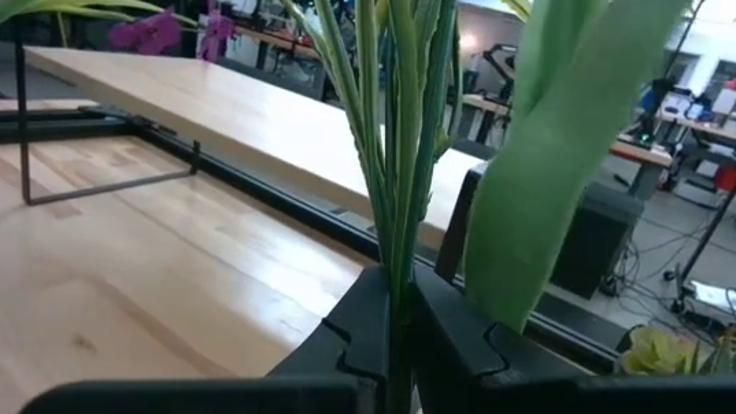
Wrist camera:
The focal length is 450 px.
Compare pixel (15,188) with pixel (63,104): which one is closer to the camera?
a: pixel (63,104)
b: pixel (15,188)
b
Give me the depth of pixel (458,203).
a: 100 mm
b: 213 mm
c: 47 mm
b
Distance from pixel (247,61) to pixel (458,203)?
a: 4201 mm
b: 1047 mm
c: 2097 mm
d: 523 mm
a
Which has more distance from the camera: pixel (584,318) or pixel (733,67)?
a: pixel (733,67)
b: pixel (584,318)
a
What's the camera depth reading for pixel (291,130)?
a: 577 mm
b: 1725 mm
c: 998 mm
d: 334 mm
d
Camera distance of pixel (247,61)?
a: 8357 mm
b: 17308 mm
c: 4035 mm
c
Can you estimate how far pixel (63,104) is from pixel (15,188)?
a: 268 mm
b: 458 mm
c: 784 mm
a
